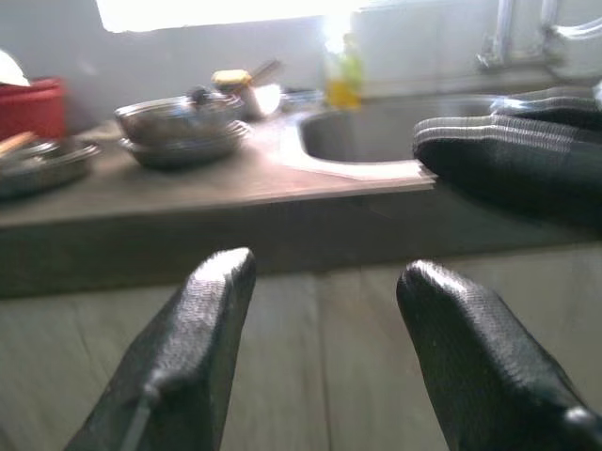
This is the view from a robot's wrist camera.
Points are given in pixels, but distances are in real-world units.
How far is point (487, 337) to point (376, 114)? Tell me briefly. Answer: The straight-line distance between point (487, 337) and point (376, 114) is 0.810 m.
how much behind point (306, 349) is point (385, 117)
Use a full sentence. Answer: The difference in camera distance, point (385, 117) minus point (306, 349), is 0.376 m.
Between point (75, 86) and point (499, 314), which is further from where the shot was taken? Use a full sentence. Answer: Comparing point (75, 86) and point (499, 314), the more distant object is point (75, 86).
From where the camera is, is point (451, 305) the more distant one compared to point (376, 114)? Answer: nope
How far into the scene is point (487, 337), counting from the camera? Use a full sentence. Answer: Relative to the camera, point (487, 337) sits at a depth of 0.065 m.
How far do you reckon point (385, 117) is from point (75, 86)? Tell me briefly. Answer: The distance of point (385, 117) from point (75, 86) is about 0.689 m.
